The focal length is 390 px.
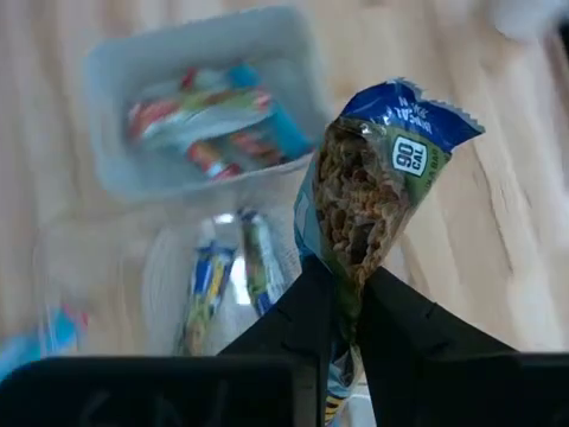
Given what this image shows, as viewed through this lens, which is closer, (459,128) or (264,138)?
(459,128)

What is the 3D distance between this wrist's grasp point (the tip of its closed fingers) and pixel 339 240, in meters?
0.02

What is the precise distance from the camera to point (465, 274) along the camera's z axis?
0.38 metres

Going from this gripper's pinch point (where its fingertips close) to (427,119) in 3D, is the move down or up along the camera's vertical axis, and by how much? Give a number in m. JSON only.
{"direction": "up", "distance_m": 0.040}

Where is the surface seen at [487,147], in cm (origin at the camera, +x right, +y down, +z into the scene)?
(21.5, -7.0, 39.3)

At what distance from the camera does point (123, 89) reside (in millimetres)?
384

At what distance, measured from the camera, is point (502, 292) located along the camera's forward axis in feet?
1.23

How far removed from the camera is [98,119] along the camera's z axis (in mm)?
338

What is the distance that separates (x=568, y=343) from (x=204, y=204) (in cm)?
38.8

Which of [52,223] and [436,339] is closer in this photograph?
[436,339]

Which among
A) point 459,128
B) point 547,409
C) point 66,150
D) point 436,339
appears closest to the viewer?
point 547,409

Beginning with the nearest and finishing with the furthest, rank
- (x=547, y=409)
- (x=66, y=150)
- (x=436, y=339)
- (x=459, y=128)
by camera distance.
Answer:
(x=547, y=409) < (x=436, y=339) < (x=459, y=128) < (x=66, y=150)

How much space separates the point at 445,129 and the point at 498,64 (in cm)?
39.8

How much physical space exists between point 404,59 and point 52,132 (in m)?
0.38

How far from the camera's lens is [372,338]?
85 millimetres

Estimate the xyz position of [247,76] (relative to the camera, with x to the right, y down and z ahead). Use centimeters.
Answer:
(-3.6, -13.3, 37.7)

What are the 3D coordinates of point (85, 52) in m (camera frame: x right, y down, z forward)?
(-0.208, -0.169, 0.419)

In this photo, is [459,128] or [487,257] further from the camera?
[487,257]

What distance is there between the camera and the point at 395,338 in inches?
2.78

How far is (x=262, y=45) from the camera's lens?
38.1 cm

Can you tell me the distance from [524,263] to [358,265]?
1.209 ft

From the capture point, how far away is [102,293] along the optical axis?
1.267 feet

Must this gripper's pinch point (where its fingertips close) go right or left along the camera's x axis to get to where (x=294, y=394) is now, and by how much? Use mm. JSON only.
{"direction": "left", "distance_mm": 18}

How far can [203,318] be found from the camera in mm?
349

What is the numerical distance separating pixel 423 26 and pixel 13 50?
1.435ft

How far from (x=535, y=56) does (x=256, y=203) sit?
0.34m

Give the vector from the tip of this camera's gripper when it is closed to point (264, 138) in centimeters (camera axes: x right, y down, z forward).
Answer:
(-3.7, -9.0, 26.6)
